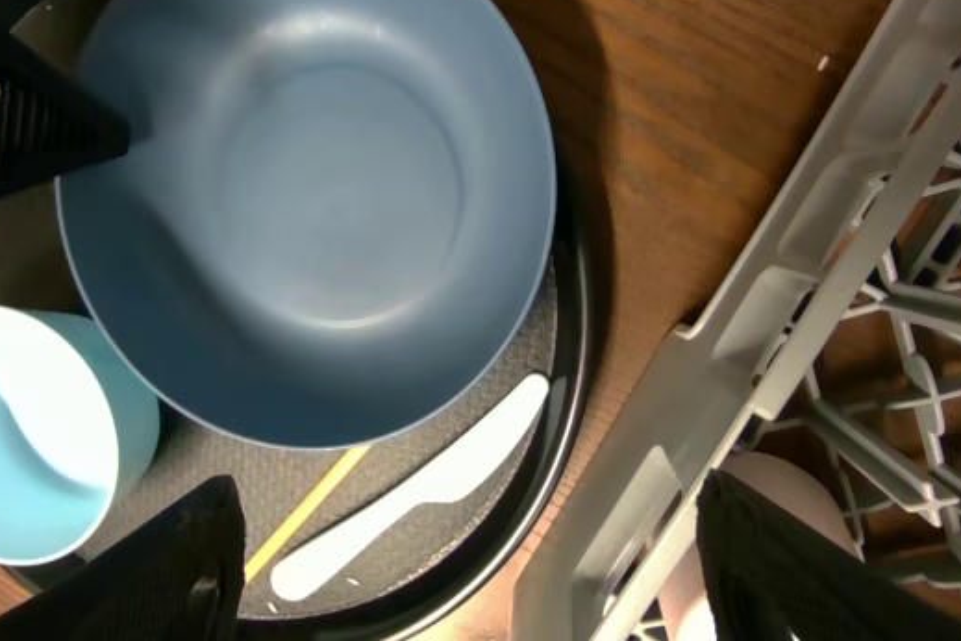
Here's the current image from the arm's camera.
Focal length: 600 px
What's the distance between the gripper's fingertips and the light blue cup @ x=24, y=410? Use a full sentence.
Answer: The light blue cup @ x=24, y=410 lies roughly 32.3 cm from the fingertips.
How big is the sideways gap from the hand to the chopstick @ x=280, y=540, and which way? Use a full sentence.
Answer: I need to move sideways to line up with the chopstick @ x=280, y=540, and the move is 9.9 cm left.
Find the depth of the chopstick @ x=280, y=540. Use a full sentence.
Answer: The chopstick @ x=280, y=540 sits 29.7 cm from the camera.
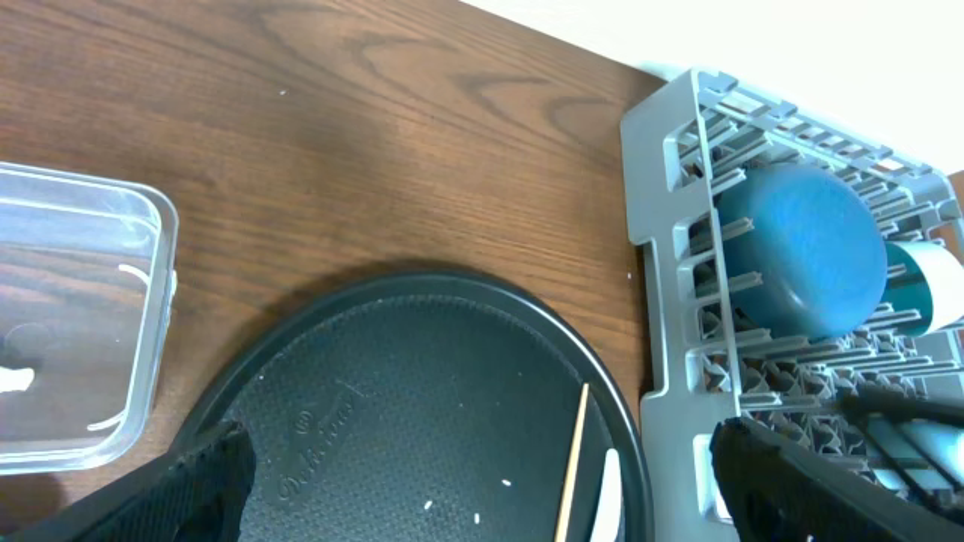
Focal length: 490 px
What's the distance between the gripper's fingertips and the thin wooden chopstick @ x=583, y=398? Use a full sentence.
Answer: The thin wooden chopstick @ x=583, y=398 lies roughly 35.0 cm from the fingertips.
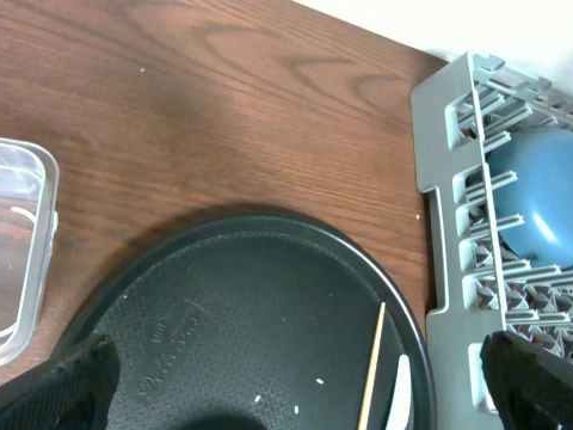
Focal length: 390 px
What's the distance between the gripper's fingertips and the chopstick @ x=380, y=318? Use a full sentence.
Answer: The chopstick @ x=380, y=318 lies roughly 34.7 cm from the fingertips.
